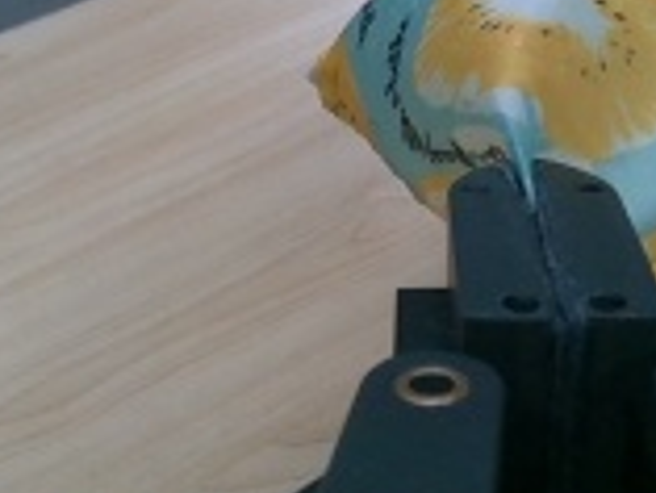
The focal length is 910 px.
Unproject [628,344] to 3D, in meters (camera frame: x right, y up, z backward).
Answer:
(0.026, -0.009, -0.078)

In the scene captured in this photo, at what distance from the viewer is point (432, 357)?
76mm

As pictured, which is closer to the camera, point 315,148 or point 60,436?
point 60,436

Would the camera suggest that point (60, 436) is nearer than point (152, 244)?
Yes

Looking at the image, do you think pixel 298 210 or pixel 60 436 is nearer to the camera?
pixel 60 436

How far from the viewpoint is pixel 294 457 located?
26.2 cm

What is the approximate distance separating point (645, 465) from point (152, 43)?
341 mm

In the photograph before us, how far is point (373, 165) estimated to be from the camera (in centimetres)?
32.8

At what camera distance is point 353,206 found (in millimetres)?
317

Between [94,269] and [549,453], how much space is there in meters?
0.251

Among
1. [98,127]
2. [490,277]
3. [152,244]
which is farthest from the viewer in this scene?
[98,127]

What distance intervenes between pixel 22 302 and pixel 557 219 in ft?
0.814

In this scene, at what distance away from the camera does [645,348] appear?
7.8 cm

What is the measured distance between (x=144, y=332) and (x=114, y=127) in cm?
9.8

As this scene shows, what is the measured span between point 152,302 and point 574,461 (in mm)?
235

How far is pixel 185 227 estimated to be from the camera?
1.052 feet

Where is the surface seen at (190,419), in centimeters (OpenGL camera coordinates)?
(-3.9, -5.0, -27.5)

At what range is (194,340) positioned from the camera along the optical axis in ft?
0.957

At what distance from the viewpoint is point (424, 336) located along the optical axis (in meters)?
0.090

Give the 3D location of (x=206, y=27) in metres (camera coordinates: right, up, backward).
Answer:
(-0.051, 0.094, -0.389)

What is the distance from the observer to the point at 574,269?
85 millimetres

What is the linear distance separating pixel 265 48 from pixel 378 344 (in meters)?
0.154

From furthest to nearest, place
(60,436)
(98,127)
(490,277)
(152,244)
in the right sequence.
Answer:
(98,127), (152,244), (60,436), (490,277)
